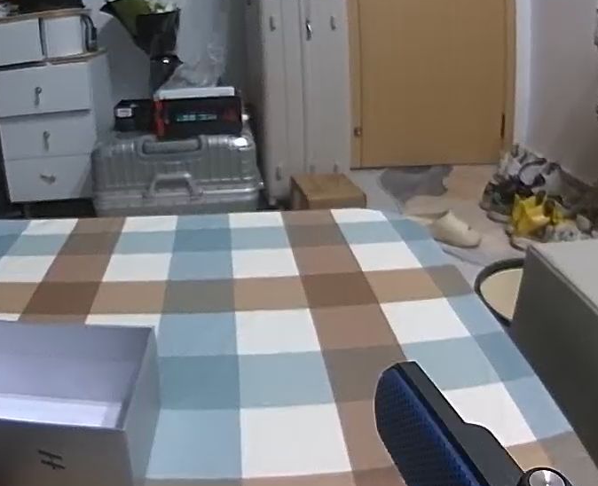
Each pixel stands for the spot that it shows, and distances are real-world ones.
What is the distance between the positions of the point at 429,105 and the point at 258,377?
6.869 feet

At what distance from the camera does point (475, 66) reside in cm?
223.3

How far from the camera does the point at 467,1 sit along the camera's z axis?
2.113m

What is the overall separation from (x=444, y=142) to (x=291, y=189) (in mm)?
986

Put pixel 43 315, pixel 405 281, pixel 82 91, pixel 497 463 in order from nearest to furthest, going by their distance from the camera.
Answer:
pixel 497 463, pixel 43 315, pixel 405 281, pixel 82 91

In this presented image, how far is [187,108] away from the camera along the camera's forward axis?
56.42 inches

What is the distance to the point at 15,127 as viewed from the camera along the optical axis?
157.4cm

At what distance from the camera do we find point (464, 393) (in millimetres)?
366

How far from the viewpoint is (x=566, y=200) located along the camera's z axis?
179.3cm

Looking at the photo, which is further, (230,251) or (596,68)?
(596,68)

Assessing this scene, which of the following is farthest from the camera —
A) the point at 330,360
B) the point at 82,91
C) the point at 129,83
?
the point at 129,83

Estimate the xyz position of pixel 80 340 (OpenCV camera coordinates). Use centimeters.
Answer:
(-13.4, 6.3, 31.9)

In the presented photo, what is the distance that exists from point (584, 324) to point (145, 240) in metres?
0.454

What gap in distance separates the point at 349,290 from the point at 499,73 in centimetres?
211.4

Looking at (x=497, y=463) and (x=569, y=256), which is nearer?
(x=497, y=463)

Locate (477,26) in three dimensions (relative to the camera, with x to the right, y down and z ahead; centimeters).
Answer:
(82.2, -89.6, 216.5)

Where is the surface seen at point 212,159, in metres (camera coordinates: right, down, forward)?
(-0.234, -0.229, 1.474)

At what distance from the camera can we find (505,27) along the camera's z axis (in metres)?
2.180

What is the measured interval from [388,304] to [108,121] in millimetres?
1546

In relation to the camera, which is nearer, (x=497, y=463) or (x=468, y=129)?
(x=497, y=463)

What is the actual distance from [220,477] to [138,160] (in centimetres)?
127.4

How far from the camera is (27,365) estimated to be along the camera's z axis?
12.75 inches

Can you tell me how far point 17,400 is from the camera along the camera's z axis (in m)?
0.331
